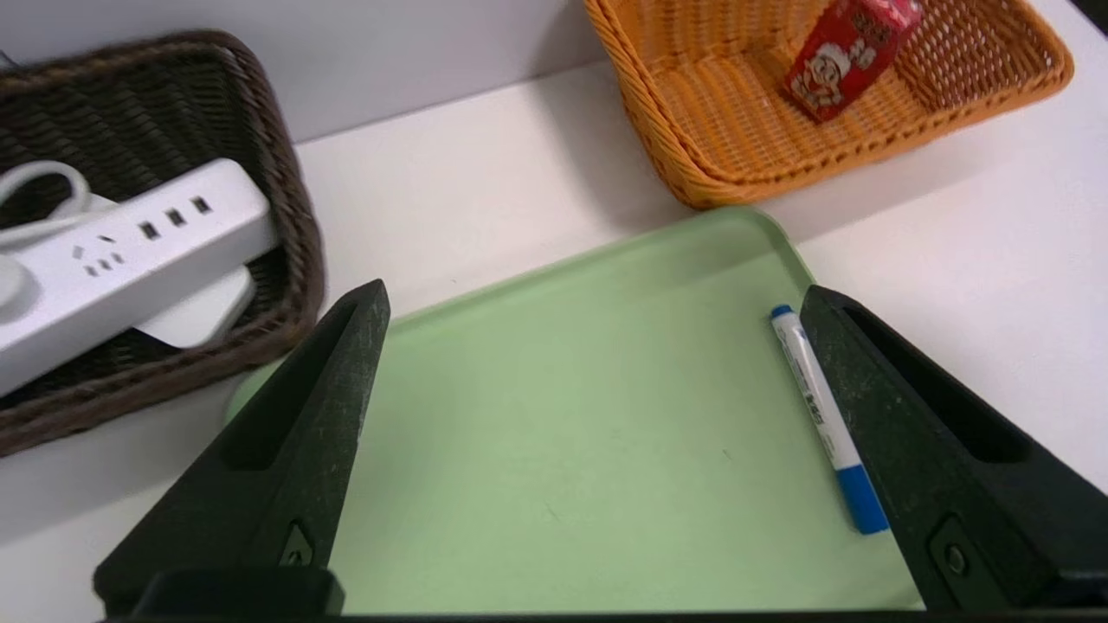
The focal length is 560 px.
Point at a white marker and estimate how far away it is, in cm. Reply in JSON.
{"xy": [867, 516], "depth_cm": 31.9}
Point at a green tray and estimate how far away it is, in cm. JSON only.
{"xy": [594, 474], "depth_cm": 33.2}
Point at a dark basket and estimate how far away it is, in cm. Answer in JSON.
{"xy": [144, 109], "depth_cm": 32.4}
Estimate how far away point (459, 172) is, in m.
0.41
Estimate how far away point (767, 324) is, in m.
0.38
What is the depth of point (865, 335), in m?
0.10
